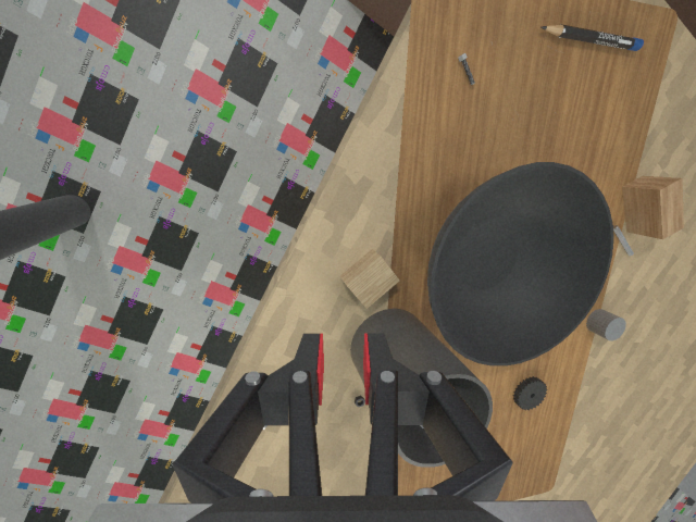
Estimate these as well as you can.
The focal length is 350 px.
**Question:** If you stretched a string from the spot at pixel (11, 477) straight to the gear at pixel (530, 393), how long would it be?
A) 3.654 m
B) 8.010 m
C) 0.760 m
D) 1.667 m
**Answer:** D) 1.667 m

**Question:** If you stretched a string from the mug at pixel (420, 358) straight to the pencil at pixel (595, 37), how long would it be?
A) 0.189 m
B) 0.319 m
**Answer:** B) 0.319 m

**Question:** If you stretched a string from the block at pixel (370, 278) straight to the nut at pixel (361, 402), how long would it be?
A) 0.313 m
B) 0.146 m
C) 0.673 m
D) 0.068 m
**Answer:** B) 0.146 m

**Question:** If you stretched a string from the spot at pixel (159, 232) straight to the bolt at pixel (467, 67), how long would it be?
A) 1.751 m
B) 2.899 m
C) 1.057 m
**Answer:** C) 1.057 m

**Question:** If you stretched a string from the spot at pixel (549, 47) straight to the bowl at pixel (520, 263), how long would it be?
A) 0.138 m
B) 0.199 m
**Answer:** B) 0.199 m

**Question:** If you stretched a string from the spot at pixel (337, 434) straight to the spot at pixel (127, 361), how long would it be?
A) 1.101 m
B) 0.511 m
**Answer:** A) 1.101 m

